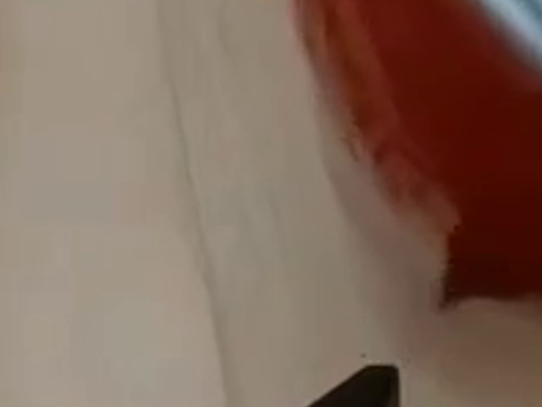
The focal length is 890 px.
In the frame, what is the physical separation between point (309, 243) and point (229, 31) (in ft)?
0.28

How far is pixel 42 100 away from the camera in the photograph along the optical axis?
13.57 inches

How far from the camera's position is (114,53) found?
0.35m

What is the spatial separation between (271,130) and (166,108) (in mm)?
38

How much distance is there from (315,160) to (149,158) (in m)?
0.06

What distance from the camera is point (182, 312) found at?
318mm

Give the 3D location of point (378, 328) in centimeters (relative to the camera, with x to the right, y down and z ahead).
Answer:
(3.7, 4.3, 30.7)

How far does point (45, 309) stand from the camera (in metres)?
0.33

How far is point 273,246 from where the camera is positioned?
32.0 cm

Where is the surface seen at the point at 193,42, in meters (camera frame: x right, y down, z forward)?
(-0.026, -0.058, 0.343)

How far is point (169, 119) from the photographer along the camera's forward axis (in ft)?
1.10

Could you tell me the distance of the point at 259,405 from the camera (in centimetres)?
30.7

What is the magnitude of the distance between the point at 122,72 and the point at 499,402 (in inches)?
6.98

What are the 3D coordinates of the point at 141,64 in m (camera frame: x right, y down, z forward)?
(-0.044, -0.049, 0.344)

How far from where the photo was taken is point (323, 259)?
1.038ft

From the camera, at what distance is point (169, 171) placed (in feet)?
1.09
